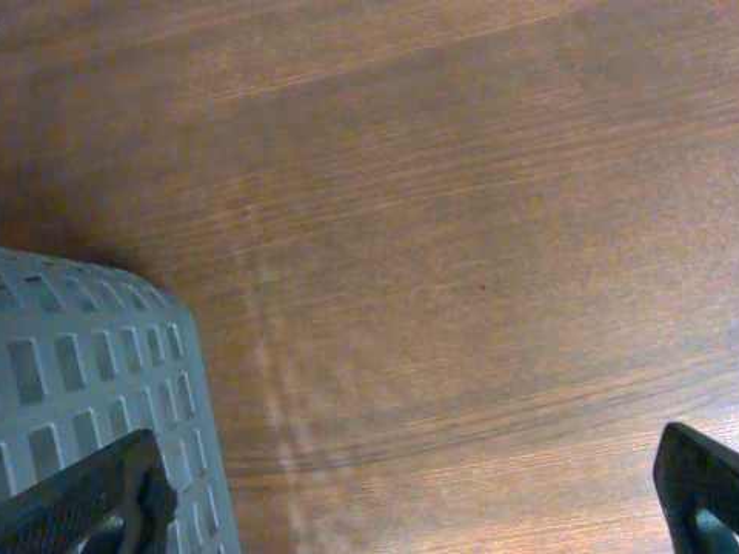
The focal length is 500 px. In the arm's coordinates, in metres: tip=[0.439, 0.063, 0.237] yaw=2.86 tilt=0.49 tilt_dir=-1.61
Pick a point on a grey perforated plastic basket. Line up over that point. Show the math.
Grey perforated plastic basket: pixel (60, 359)
Spot straight below the gripper: (458, 336)
Gap right in the image ≈ -0.166 m
Gap up in the image ≈ 0.000 m
Image right, in the arm's axes = (cos(yaw), sin(yaw)) = (cos(2.86), sin(2.86)) = (-0.961, 0.278)
Image up, in the arm's axes = (-sin(yaw), cos(yaw)) = (-0.278, -0.961)
Move = gap right * image right + gap up * image up = -0.166 * (-0.961, 0.278) + 0.000 * (-0.278, -0.961) = (0.160, -0.046) m
New position = tip + move = (0.439, 0.063) + (0.160, -0.046) = (0.599, 0.017) m
Distance to move = sqrt(0.160^2 + (-0.046)^2) = 0.166 m
Lined up before the move (within 0.02 m)? 0.166 >= 0.02, so no
